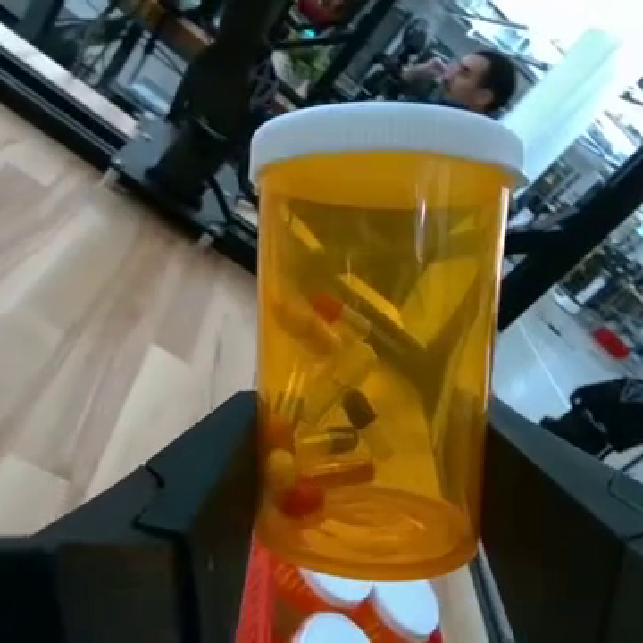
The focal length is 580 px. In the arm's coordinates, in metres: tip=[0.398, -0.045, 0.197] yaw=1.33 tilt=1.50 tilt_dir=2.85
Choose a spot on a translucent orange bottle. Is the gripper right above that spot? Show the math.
Translucent orange bottle: at (386, 177)
Going straight down, the gripper lands: below the picture
Offset right in the picture ≈ -0.030 m
Offset up in the picture ≈ -0.007 m, after correcting for the viewing angle (in raw pixels, the point is above the landing spot)
Picture right, in the arm's axes = (cos(yaw), sin(yaw)) = (cos(1.33), sin(1.33)) = (0.238, 0.971)
Picture up, in the arm's axes = (-sin(yaw), cos(yaw)) = (-0.971, 0.238)
Move = offset right × picture right + offset up × picture up = -0.030 × (0.238, 0.971) + (-0.007) × (-0.971, 0.238) = (0.000, -0.031) m
Target = tip + move = (0.398, -0.045) + (0.000, -0.031) = (0.398, -0.076) m
Distance to move = √(0.000² + (-0.031)²) = 0.031 m
Lined up (within 0.02 m)? 0.031 ≥ 0.02, so no
